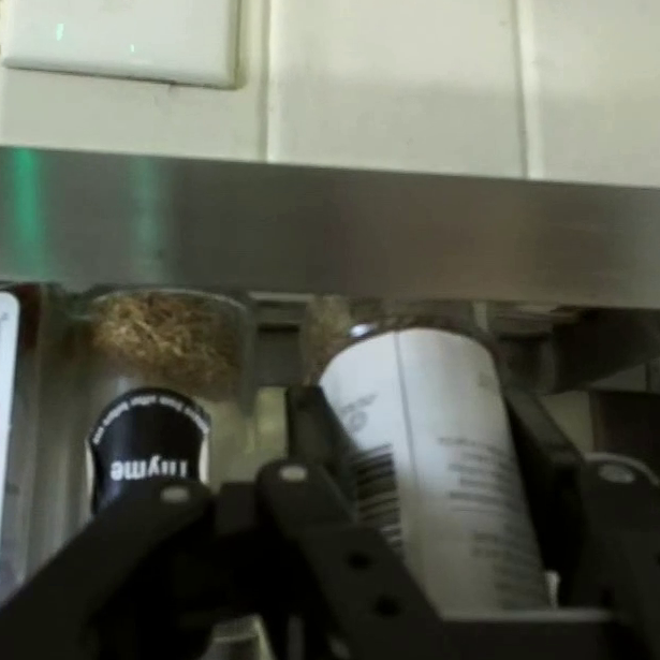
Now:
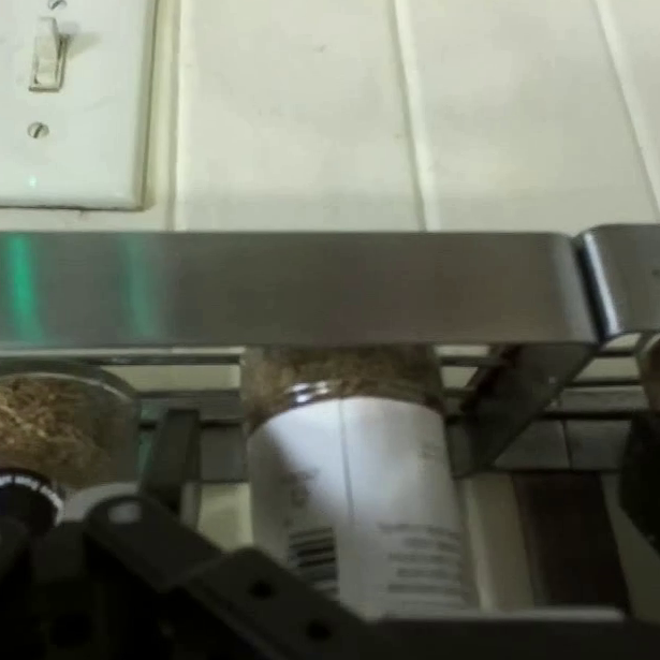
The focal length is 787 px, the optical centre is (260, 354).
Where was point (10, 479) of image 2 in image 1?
[154, 399]
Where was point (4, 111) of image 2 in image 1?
out of view
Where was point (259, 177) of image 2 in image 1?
[356, 60]
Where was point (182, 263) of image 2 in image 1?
[359, 205]
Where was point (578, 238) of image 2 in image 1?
out of view
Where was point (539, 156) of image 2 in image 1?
[646, 57]
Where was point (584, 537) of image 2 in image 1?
[651, 456]
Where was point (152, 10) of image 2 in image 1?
out of view
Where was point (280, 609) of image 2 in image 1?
on the gripper
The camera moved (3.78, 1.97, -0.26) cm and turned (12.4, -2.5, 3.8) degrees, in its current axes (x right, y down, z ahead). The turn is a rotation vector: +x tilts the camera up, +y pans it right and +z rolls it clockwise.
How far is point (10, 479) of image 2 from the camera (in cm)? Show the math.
Match in image 1: (154, 399)
Lens distortion: small
Corrected for the turn = (154, 399) rotated by (-12.4, 2.5, -3.8) degrees = (195, 580)
Shift in x = 195 - 10 = 185 px
Pixels from centre = 195 - 260 = -65 px
Depth = (focal length * move right - pixels from centre * move ahead) / shift = (787 * 3.78 - (-65) * (-0.26)) / 185 = (2974.86 - 16.9) / 185 = 2957.96 / 185 = 16.0 cm
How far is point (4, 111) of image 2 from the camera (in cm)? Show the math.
Match in image 1: out of view, so can't triangulate
Depth by eye: about 26.6 cm
